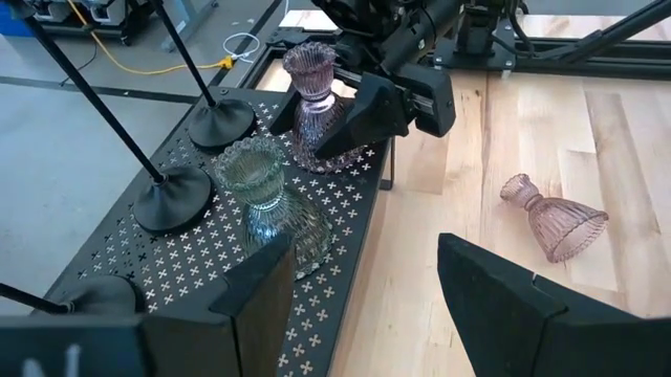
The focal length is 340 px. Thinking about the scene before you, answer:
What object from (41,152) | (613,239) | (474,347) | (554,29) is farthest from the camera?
(41,152)

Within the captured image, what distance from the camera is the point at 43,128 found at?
202.0 cm

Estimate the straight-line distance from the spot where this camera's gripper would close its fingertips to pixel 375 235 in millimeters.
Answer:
295

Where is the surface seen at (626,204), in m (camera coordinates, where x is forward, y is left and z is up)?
(0.387, -0.332, -0.015)

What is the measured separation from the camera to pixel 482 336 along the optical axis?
0.080 metres

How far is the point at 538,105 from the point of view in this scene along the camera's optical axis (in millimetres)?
495

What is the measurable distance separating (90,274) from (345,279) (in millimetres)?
195

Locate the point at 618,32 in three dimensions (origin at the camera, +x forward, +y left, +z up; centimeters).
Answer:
(46.4, -38.7, 21.9)

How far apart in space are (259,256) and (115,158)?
207.6 centimetres

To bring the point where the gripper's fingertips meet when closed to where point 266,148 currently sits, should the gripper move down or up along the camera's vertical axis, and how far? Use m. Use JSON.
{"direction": "up", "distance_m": 0.042}

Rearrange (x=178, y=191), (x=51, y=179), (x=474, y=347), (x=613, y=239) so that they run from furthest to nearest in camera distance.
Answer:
(x=51, y=179)
(x=613, y=239)
(x=178, y=191)
(x=474, y=347)

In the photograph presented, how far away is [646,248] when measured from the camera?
0.355 m

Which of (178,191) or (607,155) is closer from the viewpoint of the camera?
(178,191)

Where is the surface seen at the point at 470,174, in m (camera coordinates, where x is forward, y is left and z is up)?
(0.437, -0.170, 0.022)

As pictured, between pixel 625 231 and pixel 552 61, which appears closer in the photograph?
pixel 625 231

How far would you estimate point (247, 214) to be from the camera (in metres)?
0.212

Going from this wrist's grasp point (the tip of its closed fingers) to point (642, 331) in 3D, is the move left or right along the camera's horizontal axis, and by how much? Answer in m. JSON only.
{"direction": "right", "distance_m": 0.029}

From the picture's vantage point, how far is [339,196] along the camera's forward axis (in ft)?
0.896

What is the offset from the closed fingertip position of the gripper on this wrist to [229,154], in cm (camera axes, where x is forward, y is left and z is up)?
(7.3, 6.9, 3.9)

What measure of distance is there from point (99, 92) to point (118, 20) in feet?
1.957

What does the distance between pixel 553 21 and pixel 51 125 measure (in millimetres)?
2557

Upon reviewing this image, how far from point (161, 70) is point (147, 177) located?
7.598 feet

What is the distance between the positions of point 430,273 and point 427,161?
160 mm

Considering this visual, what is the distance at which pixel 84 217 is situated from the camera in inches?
62.32

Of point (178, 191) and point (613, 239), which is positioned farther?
point (613, 239)

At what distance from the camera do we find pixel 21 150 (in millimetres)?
1926

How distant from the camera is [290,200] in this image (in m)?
0.217
